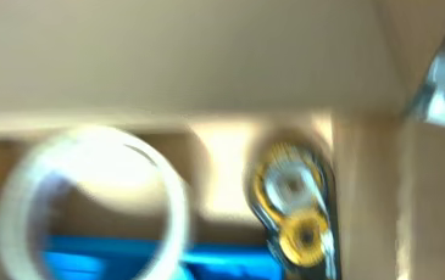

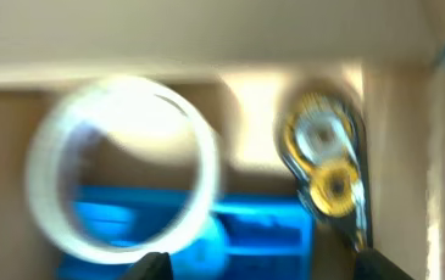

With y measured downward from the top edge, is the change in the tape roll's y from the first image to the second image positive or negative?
Negative
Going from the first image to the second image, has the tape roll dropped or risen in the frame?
Risen
